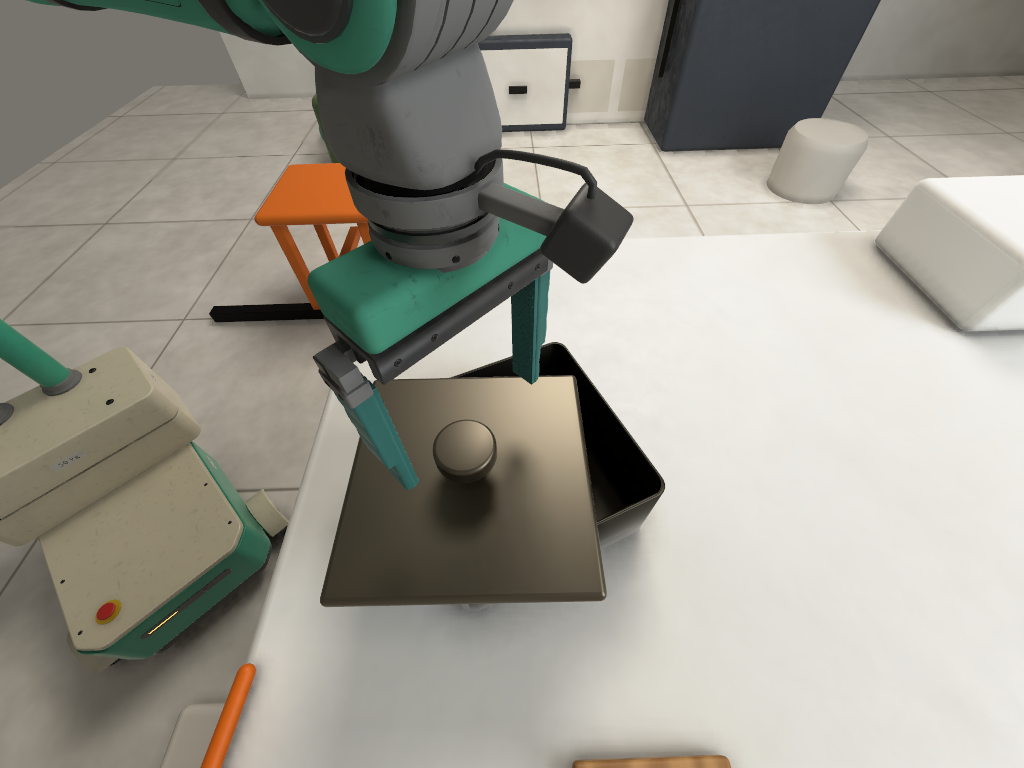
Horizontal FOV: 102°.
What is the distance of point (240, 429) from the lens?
56.03 inches

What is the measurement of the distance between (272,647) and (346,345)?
37.5 centimetres

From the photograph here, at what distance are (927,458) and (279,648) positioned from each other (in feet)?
2.580

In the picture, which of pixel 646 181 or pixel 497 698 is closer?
pixel 497 698

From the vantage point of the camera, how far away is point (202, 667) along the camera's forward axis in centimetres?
100.2

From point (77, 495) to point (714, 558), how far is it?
1.384m

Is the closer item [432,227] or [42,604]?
[432,227]

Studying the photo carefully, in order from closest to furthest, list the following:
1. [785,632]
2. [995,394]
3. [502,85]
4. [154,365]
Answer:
[785,632]
[995,394]
[154,365]
[502,85]

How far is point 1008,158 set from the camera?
2.554 metres

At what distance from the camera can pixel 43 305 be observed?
184.8 centimetres

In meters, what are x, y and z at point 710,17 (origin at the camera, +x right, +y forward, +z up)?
(1.037, 2.153, 1.914)

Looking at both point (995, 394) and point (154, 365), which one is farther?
point (154, 365)

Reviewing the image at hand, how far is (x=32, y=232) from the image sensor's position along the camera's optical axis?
87.55 inches

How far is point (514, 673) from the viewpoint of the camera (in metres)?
0.394

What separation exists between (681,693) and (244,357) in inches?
70.33

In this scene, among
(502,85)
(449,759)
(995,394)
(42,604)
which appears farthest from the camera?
(502,85)

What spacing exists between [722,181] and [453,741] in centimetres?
287.6

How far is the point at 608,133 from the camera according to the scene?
9.472ft

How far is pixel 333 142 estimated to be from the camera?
0.531 feet

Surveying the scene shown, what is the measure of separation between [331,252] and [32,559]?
139.8 cm

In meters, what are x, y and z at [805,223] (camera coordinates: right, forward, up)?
(1.529, 2.148, 0.836)

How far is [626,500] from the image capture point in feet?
1.594

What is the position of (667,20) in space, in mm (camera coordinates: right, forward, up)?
(942, 2496, 2201)
